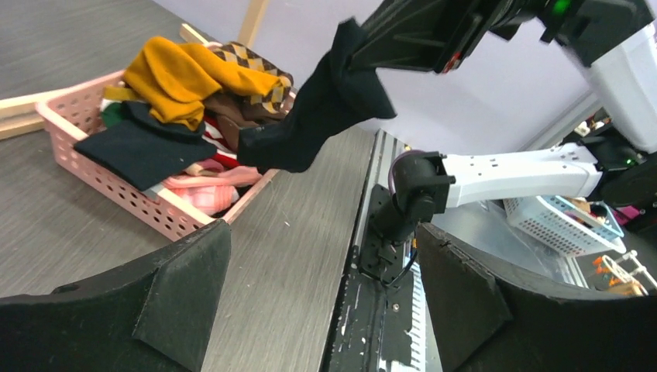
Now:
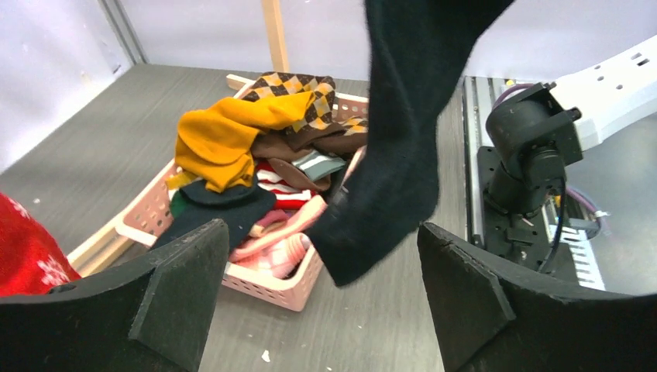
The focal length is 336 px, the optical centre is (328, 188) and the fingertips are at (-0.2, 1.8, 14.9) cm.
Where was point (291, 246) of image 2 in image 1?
[221, 194]
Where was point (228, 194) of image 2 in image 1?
[172, 128]
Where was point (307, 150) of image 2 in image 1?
[255, 124]
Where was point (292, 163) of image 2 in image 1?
[240, 128]
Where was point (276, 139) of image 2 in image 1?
[231, 101]
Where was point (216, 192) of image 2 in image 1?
[159, 121]
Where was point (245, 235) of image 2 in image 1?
[181, 170]
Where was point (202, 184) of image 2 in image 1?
[146, 108]
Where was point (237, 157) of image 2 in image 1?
[191, 100]
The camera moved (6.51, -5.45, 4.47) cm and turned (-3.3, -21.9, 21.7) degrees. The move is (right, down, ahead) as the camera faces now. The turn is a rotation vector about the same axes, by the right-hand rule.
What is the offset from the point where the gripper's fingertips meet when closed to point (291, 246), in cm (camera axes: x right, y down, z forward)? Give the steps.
In image 1: (221, 194)
Lens distortion: small
Corrected for the turn = (221, 194) rotated by (3.3, 21.9, -21.7) degrees = (356, 189)
Parallax in x = 356 − 291 = 65 px
Pixels from centre = 356 − 328 = 28 px
Depth = (focal length × move right − pixels from centre × move ahead) / parallax = (336 × 6.51 − 28 × 4.47) / 65 = (2187.36 − 125.16) / 65 = 2062.2 / 65 = 31.7 cm
Right of the camera = (x − centre x) × depth / focal length = (291 − 328) × 31.7 / 336 = -3.5 cm
Down from the camera = (y − centre y) × depth / focal length = (246 − 188) × 31.7 / 336 = 5.5 cm
Offset = (right, down, depth) − fingertips = (-3.5, 5.5, 31.7) − (-0.2, 1.8, 14.9) = (-3.3, 3.7, 16.8) cm
Would closing now pinch that exact spot? no
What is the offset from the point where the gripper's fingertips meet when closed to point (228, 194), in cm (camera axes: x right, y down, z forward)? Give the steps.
In image 1: (172, 128)
Lens distortion: small
Corrected for the turn = (172, 128) rotated by (3.3, 21.9, -21.7) degrees = (294, 149)
Parallax in x = 294 − 228 = 66 px
Pixels from centre = 294 − 328 = -34 px
Depth = (focal length × move right − pixels from centre × move ahead) / parallax = (336 × 6.51 − (-34) × 4.47) / 66 = (2187.36 − (-151.98)) / 66 = 2339.34 / 66 = 35.4 cm
Right of the camera = (x − centre x) × depth / focal length = (228 − 328) × 35.4 / 336 = -10.5 cm
Down from the camera = (y − centre y) × depth / focal length = (194 − 188) × 35.4 / 336 = 0.6 cm
Offset = (right, down, depth) − fingertips = (-10.5, 0.6, 35.4) − (-0.2, 1.8, 14.9) = (-10.3, -1.2, 20.5) cm
Would closing now pinch that exact spot? no
